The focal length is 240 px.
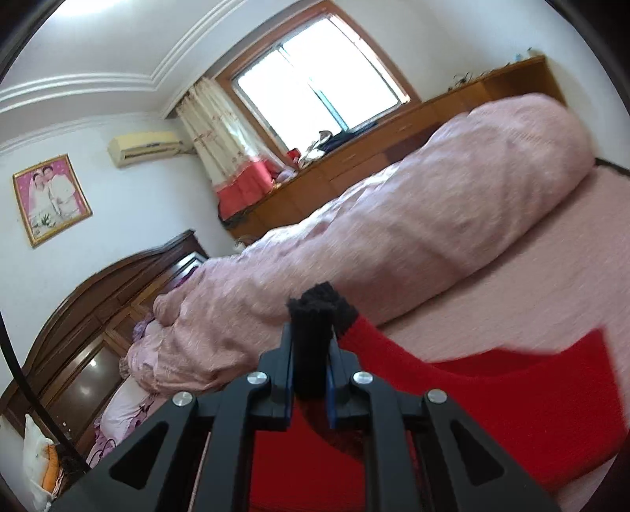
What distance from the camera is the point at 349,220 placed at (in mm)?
396

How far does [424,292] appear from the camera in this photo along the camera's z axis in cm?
32.4

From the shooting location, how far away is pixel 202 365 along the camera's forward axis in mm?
432

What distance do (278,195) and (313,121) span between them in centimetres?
94.4

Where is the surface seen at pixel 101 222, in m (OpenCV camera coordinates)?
(-1.486, -0.343, 1.274)

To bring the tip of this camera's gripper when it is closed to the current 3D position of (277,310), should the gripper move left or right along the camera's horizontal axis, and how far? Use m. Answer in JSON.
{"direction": "left", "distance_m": 0.044}

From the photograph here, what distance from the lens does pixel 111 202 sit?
1389mm

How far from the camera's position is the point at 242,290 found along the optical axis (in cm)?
42.6

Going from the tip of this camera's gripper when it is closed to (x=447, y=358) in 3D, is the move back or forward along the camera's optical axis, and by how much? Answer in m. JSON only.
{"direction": "forward", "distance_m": 0.123}

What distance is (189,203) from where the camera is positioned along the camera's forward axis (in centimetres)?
214.0

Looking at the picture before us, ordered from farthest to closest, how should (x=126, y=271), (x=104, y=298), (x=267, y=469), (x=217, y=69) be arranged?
(x=217, y=69)
(x=126, y=271)
(x=104, y=298)
(x=267, y=469)

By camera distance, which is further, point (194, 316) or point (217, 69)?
point (217, 69)

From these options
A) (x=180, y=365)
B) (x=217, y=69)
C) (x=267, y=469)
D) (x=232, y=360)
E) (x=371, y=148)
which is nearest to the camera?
(x=267, y=469)

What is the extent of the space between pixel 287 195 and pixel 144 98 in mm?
2016

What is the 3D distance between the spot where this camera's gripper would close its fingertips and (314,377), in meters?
0.034

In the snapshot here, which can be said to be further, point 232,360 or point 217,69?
point 217,69

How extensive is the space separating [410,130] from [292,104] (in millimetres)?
1326

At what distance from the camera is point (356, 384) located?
77 millimetres

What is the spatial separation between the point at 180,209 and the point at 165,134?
911 mm

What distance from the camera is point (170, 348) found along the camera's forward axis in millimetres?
561

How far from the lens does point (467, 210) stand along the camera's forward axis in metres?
0.289

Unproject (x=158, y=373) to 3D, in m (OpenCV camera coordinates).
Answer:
(-0.412, 0.295, 0.544)

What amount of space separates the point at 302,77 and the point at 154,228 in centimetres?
210.6

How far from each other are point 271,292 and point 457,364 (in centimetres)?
29.3

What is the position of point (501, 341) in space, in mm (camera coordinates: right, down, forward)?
(238, 87, 207)

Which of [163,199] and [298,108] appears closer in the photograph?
[163,199]

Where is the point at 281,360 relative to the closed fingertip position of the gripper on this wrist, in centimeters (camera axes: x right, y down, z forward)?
(-1.0, 0.1, -3.6)
